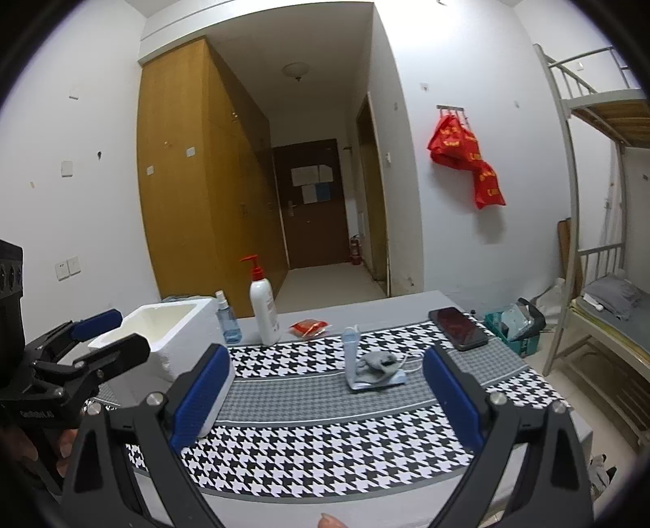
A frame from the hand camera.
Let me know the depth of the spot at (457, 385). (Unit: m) 0.077 metres
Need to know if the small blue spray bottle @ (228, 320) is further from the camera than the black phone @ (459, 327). yes
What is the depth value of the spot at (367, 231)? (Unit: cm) 320.3 centimetres
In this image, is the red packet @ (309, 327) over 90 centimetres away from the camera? no
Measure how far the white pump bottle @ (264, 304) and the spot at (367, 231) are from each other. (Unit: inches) 112.2 inches
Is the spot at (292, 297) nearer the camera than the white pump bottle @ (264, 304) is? no
